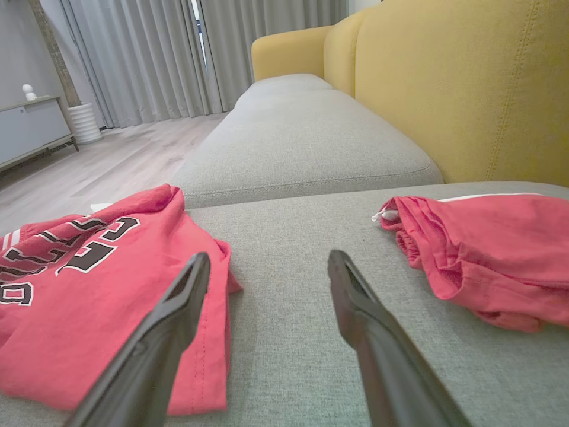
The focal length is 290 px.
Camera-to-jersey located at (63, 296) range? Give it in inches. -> 8.5 inches
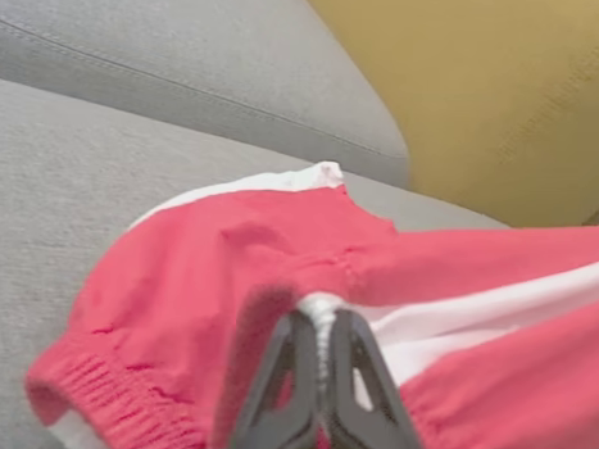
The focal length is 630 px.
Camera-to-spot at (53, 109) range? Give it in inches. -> 13.5 inches
